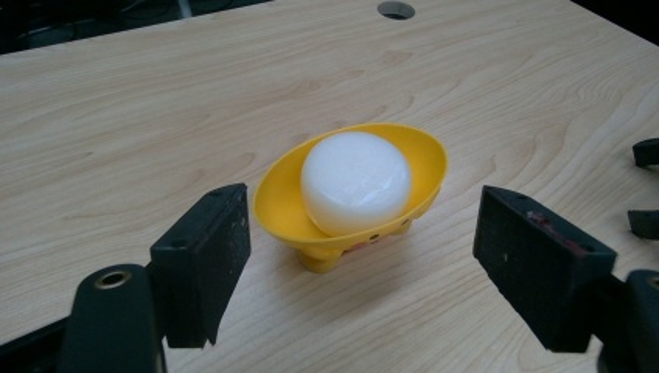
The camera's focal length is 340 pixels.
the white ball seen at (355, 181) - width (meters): 0.06
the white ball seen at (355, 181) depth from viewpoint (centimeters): 19
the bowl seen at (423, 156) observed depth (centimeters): 23
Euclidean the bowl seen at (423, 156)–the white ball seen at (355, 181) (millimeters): 64
